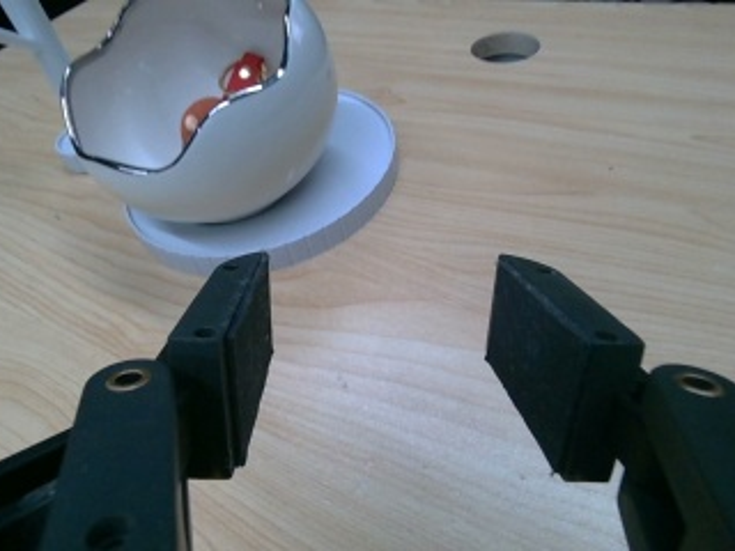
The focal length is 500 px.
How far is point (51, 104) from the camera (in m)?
0.444
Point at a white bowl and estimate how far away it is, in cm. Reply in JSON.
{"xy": [164, 53], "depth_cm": 28.5}
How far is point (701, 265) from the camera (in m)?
0.215
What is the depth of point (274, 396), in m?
0.209
